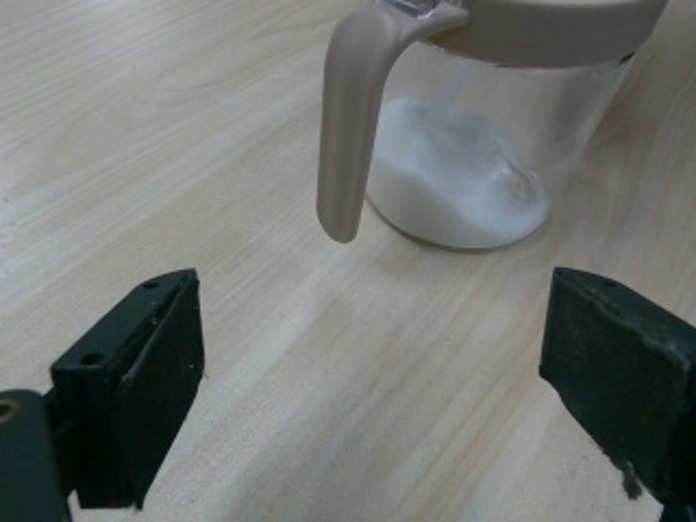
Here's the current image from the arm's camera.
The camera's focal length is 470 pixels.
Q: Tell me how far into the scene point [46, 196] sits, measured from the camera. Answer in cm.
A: 18.7 cm.
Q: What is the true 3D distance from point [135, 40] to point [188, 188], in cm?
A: Roughly 13.0 cm in a straight line.
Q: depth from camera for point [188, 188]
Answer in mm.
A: I'd say 195 mm.
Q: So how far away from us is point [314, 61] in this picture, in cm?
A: I'd say 25.9 cm.
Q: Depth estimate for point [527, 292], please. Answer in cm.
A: Looks like 17.1 cm.
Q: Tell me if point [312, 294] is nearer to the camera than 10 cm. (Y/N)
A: N
